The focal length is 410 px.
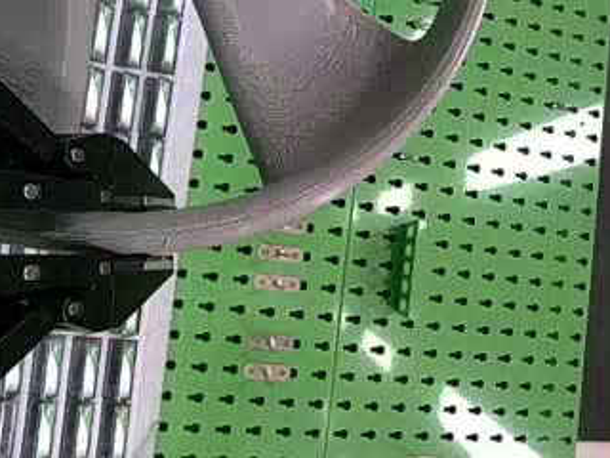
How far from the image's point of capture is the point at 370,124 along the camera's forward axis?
0.477 ft

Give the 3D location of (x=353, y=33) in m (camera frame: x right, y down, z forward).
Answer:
(0.019, -0.075, 0.156)

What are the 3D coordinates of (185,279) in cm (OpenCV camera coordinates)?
(-19.3, 8.3, 69.1)

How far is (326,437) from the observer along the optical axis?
701 millimetres

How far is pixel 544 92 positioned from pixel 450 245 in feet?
1.180

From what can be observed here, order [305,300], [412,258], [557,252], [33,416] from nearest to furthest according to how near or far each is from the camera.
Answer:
[33,416] < [412,258] < [305,300] < [557,252]

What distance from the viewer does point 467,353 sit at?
2.397ft

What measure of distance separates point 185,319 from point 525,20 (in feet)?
2.754

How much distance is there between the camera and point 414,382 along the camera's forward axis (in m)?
0.719

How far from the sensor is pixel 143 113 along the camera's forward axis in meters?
0.546

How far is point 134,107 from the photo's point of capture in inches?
21.46

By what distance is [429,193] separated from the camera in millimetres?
736

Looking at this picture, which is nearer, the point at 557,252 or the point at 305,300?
the point at 305,300

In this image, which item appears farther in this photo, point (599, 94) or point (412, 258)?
point (599, 94)

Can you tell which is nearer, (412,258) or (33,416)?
(33,416)

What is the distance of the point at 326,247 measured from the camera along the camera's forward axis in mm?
715

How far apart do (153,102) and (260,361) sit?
430mm

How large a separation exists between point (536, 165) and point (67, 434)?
0.859m

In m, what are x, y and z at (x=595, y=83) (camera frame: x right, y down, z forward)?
(0.584, -0.294, 0.777)

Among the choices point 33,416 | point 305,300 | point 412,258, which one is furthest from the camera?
point 305,300

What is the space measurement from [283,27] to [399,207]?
610mm

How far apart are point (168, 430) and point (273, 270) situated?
307mm

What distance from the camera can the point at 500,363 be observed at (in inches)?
28.95
